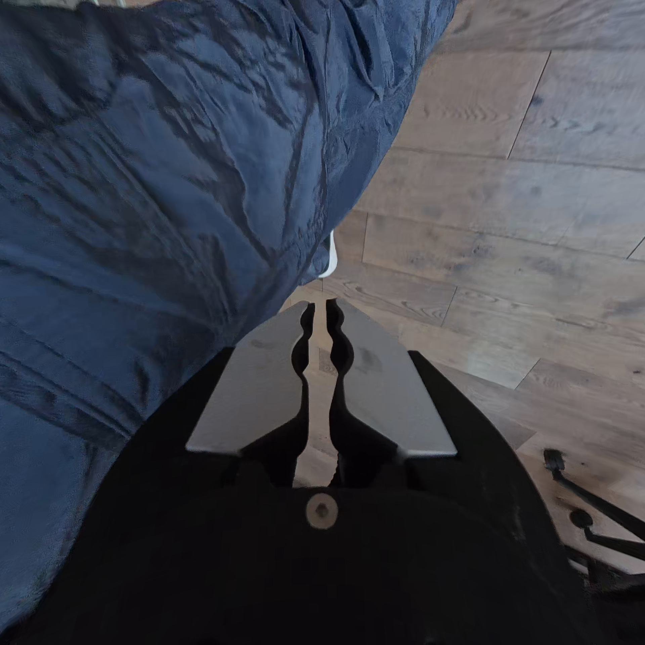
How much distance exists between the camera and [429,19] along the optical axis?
0.892 ft

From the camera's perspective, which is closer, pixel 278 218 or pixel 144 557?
pixel 144 557

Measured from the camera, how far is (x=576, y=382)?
2.695ft

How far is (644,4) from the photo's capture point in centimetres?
41.7

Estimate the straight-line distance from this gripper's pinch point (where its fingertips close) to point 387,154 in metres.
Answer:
0.71

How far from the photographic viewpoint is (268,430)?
6.8cm

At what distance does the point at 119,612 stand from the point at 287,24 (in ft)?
0.82

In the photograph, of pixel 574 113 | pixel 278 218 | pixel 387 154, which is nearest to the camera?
pixel 278 218

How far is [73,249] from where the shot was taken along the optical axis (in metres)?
0.09

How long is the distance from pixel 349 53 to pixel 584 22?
0.57m

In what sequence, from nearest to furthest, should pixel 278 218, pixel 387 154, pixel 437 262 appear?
pixel 278 218 < pixel 387 154 < pixel 437 262

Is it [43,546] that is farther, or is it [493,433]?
[43,546]

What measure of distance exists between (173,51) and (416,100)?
68.3 centimetres

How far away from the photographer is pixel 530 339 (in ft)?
2.65

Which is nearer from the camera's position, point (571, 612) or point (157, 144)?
point (571, 612)

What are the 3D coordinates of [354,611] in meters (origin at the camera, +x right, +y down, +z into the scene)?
(0.005, 0.042, 0.039)

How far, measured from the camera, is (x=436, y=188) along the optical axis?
691mm

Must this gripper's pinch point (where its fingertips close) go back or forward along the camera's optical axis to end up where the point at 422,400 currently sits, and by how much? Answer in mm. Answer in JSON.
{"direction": "back", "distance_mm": 68}

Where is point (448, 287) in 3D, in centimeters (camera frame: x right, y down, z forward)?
(38.8, -10.8, 83.0)

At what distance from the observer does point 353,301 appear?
3.404 feet

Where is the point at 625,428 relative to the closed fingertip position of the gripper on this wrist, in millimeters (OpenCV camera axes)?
(936, 337, 693)

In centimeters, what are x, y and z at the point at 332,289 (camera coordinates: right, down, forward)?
(3.7, -12.9, 104.6)

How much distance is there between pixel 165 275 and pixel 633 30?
791 millimetres

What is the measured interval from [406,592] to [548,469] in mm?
1484

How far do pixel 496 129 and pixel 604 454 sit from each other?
3.618 ft

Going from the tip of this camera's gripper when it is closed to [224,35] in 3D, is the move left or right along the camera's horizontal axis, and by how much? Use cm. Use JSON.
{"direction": "left", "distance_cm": 4.7}

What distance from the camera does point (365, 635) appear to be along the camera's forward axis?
0.04 m
